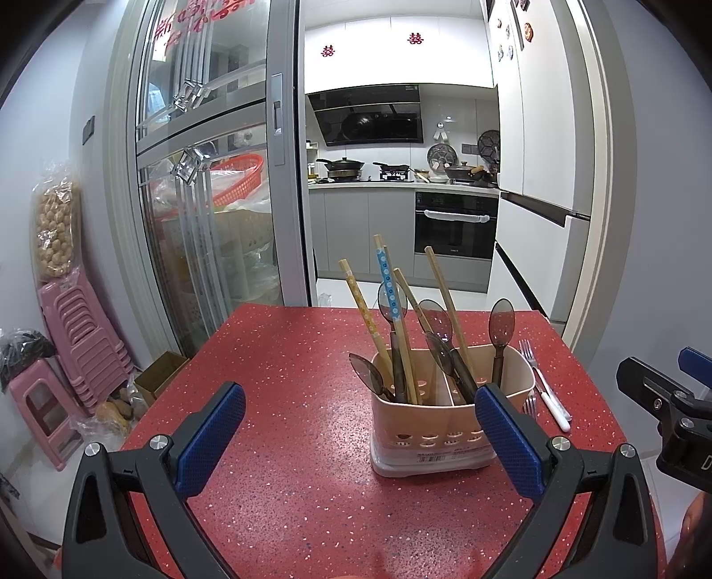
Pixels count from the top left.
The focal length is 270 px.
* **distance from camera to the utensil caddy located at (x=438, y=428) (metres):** 0.221
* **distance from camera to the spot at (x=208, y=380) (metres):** 0.418
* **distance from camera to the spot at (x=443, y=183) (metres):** 2.025
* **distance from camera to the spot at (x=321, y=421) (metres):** 0.350
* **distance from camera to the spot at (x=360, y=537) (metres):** 0.201
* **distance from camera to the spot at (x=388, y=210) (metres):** 1.902
